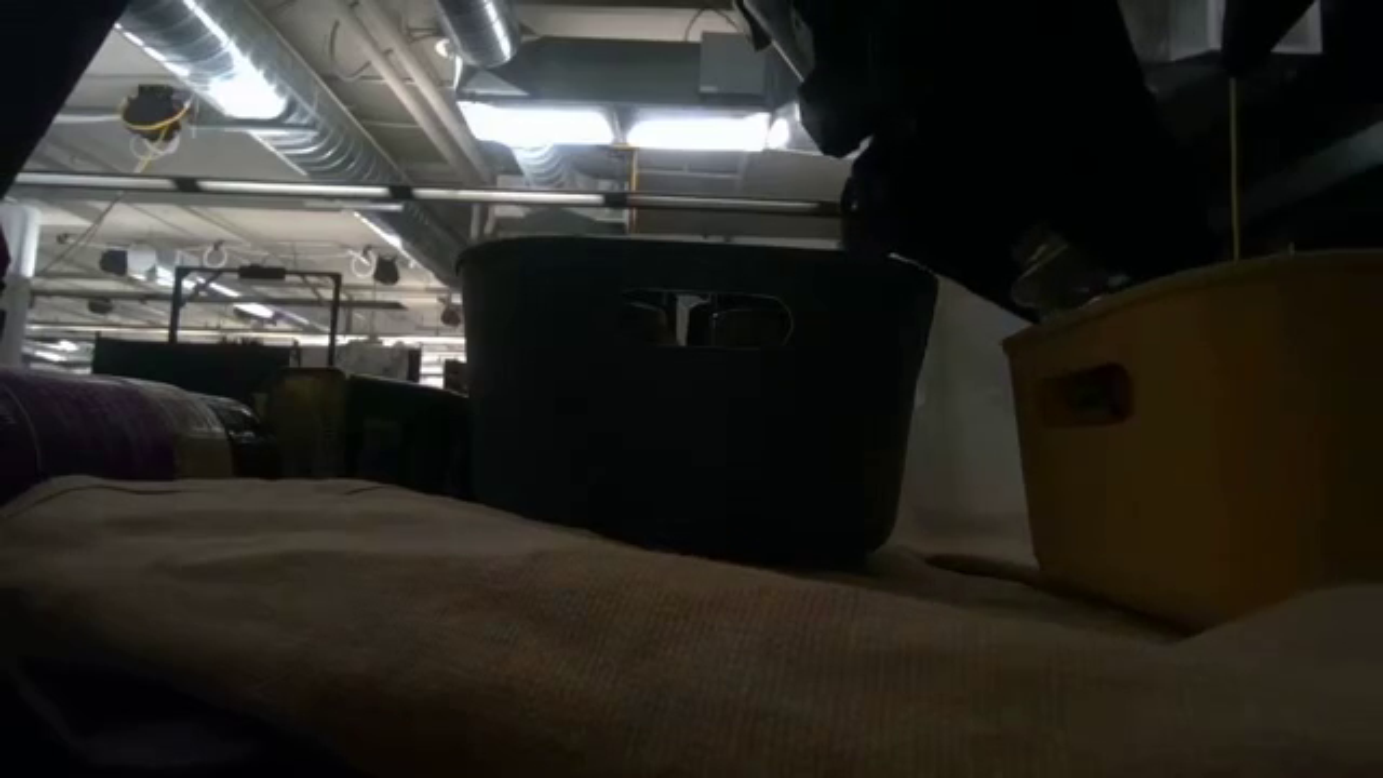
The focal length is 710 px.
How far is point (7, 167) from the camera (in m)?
0.363
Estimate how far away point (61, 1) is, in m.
0.334
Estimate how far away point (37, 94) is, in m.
0.351
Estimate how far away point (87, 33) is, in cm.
34.9
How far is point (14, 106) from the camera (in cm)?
34.8
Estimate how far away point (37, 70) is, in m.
0.345
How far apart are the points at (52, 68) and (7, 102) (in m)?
0.027
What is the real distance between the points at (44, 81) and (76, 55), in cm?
2.0
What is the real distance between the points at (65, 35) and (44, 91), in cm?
3.2
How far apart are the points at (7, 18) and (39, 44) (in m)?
0.015
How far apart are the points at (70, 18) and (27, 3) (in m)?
0.016
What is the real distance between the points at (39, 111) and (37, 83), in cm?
1.5
